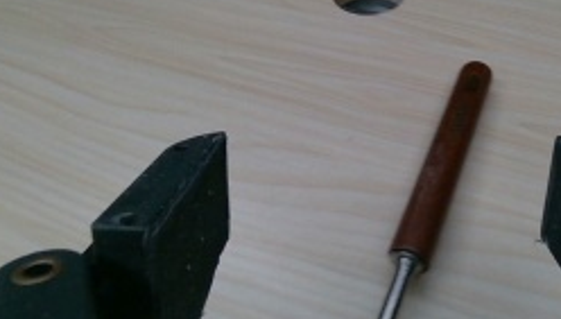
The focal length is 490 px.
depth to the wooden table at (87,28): 0.345 meters
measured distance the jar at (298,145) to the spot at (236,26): Can't see any jar
